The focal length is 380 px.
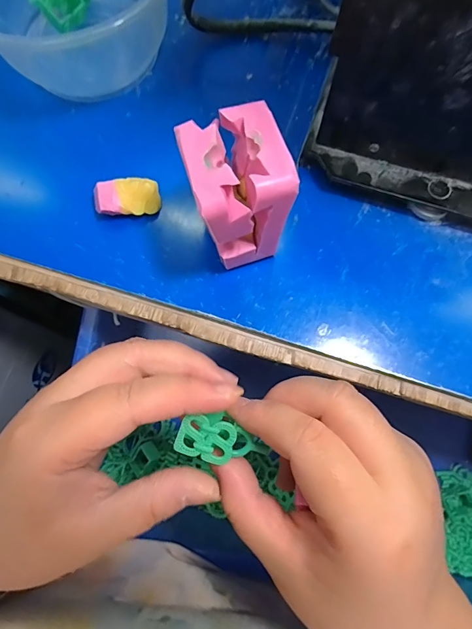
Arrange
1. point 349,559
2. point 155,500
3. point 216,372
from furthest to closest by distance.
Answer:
point 216,372 > point 155,500 > point 349,559

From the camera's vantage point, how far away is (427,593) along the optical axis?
0.138 metres

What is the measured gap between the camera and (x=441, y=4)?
132 millimetres

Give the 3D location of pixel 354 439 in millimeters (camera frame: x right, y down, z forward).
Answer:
(43, 45, 137)

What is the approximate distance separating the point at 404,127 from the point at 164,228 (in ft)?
0.455

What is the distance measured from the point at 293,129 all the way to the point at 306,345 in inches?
5.40

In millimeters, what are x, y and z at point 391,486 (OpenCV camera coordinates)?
(53, 59, 130)

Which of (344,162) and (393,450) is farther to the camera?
(344,162)

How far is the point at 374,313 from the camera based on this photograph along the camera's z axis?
210 millimetres

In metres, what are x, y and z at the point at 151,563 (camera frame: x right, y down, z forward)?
(-0.055, 0.163, 0.248)

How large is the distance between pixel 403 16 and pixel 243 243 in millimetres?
109

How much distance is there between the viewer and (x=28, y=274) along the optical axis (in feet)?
0.725

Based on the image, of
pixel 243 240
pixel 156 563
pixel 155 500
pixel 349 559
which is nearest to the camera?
pixel 349 559

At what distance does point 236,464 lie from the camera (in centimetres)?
16.1

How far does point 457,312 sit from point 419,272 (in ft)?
0.097

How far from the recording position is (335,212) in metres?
0.227

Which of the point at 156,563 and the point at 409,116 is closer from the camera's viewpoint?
the point at 409,116

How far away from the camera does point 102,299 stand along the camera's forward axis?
0.219 metres

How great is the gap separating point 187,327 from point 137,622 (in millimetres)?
148

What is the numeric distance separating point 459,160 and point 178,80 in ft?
0.606

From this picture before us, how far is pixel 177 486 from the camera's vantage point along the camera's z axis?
0.481 feet

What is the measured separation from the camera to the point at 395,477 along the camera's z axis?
0.432ft

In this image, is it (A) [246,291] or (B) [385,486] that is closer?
(B) [385,486]
